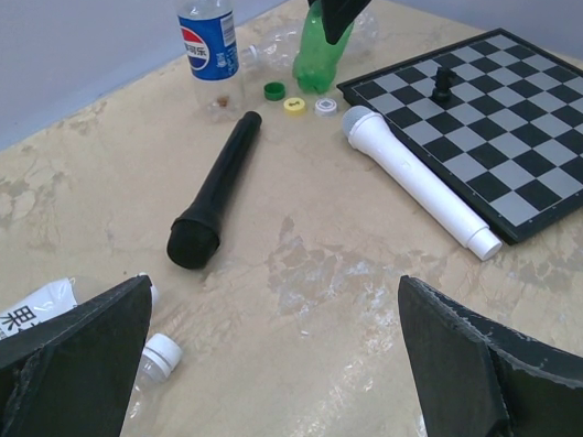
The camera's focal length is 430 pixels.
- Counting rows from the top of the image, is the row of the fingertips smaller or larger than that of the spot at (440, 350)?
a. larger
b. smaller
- b
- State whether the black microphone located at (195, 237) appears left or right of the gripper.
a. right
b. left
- b
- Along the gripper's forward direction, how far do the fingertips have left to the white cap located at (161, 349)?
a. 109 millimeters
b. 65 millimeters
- b
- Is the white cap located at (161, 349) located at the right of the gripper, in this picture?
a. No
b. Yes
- a
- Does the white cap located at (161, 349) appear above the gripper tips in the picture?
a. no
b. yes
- a
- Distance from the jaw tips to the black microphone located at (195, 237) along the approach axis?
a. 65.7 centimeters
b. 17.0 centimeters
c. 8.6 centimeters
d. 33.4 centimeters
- b
